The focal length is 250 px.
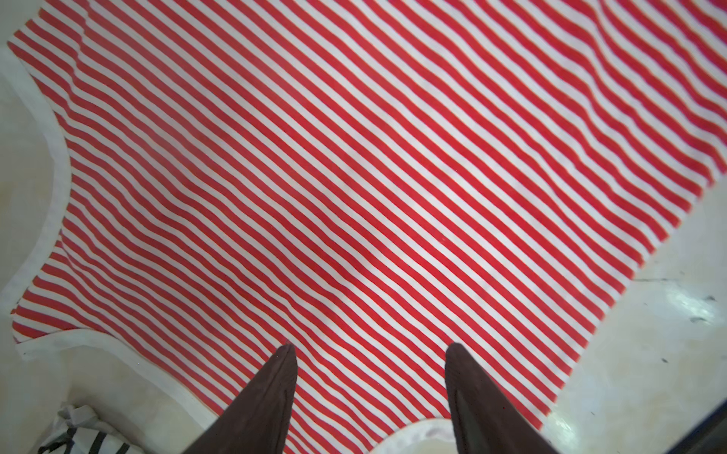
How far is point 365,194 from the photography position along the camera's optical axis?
0.535 feet

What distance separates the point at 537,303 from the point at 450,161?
0.102m

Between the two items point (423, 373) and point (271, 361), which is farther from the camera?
point (423, 373)

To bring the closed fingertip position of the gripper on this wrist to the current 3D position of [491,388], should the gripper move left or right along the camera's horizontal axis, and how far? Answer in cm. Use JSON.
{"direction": "right", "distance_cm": 3.6}

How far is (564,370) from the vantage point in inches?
6.60

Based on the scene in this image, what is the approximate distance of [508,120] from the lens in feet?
0.497

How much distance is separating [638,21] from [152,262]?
1.092 ft

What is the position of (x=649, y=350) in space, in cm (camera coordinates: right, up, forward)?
(18.1, -7.8, 16.2)

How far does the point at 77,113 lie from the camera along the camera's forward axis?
172 mm

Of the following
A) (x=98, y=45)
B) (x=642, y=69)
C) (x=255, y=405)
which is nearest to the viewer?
(x=255, y=405)

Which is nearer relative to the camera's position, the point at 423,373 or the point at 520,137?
the point at 520,137

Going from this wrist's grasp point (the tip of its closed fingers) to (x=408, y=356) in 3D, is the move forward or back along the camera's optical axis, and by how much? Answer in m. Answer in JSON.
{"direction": "forward", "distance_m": 0.081}

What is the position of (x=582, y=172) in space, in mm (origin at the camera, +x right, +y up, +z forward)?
(130, 27, 152)

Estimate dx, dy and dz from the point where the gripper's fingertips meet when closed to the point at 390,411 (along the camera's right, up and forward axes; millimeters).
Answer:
(18, -76, 87)

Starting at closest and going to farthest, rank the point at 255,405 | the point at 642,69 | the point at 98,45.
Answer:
the point at 255,405
the point at 642,69
the point at 98,45

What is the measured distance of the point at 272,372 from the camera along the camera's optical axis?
78 millimetres

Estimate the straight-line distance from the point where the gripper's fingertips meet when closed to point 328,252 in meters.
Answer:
0.085

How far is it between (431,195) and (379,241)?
43mm

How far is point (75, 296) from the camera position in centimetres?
18.9

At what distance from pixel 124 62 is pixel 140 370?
20.4cm

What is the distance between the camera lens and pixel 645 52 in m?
0.142

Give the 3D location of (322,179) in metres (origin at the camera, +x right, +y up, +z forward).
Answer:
(-0.027, 0.024, 0.164)

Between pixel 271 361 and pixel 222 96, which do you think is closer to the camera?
pixel 271 361

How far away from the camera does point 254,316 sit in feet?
0.591

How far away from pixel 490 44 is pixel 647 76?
0.294ft

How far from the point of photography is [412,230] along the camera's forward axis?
0.537 ft

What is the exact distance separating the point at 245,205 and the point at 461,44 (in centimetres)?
16.3
